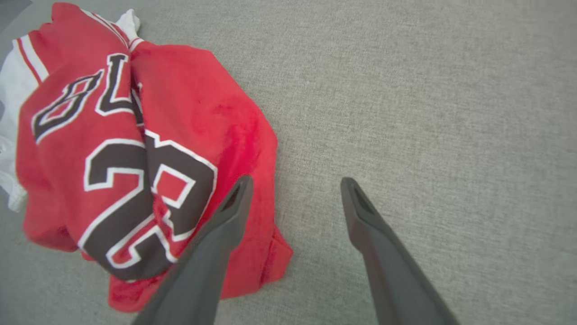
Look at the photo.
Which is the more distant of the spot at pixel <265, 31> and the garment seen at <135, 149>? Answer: The spot at pixel <265, 31>
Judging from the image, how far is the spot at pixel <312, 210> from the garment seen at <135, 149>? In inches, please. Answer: 4.2 inches
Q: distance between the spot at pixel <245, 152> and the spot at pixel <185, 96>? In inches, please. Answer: 2.1 inches
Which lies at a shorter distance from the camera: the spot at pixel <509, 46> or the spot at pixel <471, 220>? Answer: The spot at pixel <471, 220>
